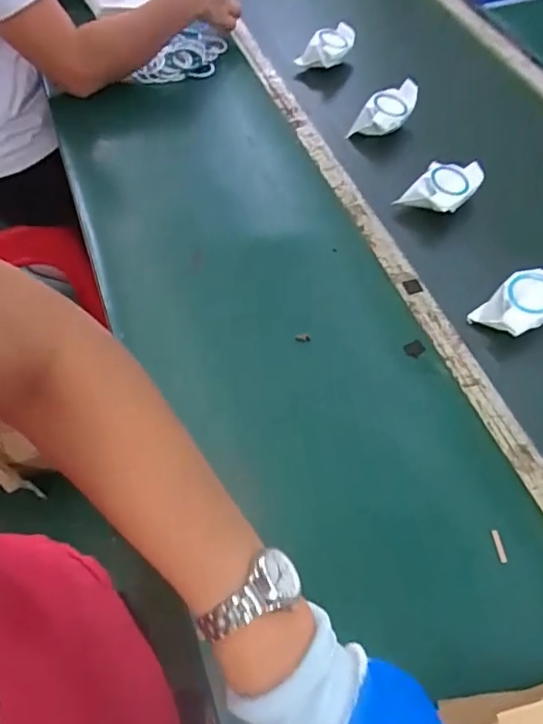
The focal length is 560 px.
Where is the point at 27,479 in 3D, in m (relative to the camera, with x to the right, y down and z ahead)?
(-0.515, 0.247, 1.175)

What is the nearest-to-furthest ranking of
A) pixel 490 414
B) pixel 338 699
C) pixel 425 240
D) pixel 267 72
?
pixel 338 699 → pixel 490 414 → pixel 425 240 → pixel 267 72

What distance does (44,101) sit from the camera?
93.9 cm

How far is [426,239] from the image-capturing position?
0.780 m

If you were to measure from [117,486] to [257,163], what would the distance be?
75.8 cm

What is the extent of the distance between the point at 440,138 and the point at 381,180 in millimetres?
125

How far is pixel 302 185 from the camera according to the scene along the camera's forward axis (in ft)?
2.792

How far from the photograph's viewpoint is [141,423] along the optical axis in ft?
0.990

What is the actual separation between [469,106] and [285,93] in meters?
0.359

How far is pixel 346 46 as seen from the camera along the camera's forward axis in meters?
0.956

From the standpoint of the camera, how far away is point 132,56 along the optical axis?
102.0 centimetres

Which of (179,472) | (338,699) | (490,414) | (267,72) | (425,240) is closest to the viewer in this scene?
(338,699)

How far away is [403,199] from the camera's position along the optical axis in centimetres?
77.4

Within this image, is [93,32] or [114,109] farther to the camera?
[114,109]

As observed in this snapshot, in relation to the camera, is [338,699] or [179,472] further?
[179,472]

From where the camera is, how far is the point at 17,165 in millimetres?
1023

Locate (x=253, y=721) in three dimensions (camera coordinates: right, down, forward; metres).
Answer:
(-0.008, 0.166, 0.257)

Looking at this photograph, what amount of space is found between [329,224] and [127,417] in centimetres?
56.2

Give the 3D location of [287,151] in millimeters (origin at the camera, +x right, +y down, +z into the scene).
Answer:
(25, -335, 888)

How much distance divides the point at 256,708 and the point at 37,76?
99.2cm

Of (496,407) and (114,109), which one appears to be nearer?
(496,407)

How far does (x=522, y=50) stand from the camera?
40.69 inches

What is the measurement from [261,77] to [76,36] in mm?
289
